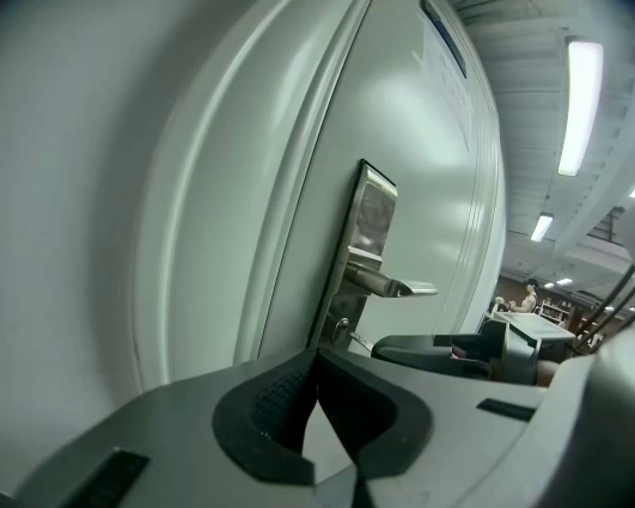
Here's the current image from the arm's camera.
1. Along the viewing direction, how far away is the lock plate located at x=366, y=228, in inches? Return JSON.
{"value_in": 8.1}
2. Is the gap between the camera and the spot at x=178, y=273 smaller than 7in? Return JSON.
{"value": true}
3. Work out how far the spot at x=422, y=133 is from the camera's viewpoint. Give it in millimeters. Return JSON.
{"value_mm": 257}
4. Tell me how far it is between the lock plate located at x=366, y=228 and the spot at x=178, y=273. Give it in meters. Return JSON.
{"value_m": 0.187}
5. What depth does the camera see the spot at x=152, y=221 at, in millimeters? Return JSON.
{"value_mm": 83}
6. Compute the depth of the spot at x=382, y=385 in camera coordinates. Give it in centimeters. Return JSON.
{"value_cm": 6.2}
